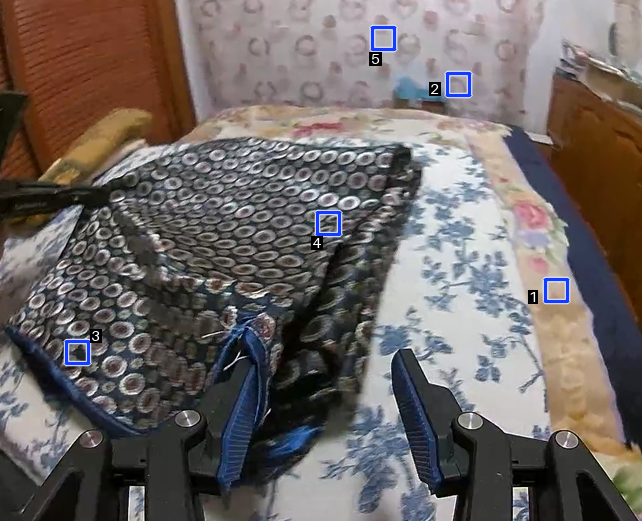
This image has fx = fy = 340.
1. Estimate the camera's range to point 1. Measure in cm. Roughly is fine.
55 centimetres, roughly.
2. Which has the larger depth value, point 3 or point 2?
Point 2 is the more distant one.
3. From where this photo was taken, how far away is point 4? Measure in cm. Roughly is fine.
I'd estimate 26 centimetres.
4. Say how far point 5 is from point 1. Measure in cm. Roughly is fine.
approx 184 centimetres
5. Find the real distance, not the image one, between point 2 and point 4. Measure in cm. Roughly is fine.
The distance is about 202 centimetres.
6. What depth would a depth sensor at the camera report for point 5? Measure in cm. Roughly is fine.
Somewhere near 171 centimetres.
